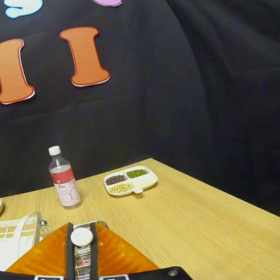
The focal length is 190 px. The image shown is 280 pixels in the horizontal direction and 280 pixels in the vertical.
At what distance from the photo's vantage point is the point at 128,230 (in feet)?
1.173

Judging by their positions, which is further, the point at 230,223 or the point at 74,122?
the point at 74,122

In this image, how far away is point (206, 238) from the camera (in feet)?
1.009

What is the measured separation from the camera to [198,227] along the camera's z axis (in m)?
0.340

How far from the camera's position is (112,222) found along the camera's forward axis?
0.391m

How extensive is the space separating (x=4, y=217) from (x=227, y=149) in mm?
949

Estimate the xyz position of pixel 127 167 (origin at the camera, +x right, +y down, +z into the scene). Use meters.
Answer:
(-0.044, 0.118, 0.744)

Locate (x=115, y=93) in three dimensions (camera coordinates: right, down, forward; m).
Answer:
(-0.089, -0.209, 0.742)

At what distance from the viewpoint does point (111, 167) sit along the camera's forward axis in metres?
0.773

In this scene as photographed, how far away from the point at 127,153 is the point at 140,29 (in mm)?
648

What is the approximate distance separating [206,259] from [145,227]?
0.156 meters

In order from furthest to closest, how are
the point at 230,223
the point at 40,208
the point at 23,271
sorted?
the point at 40,208
the point at 230,223
the point at 23,271

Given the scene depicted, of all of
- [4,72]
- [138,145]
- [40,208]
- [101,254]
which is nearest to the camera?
[101,254]

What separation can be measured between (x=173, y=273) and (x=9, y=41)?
86.4 cm

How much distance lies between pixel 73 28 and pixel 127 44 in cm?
24.0

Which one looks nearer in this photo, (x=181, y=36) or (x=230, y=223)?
(x=230, y=223)

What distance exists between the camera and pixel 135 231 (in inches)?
13.82

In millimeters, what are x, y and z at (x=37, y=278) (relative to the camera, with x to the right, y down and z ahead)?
(-38, 70, 54)

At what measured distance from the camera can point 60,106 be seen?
660 millimetres

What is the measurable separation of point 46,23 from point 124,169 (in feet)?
2.475

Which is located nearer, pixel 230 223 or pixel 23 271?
pixel 23 271

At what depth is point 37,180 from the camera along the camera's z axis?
25.65 inches

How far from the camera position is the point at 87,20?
0.658 metres
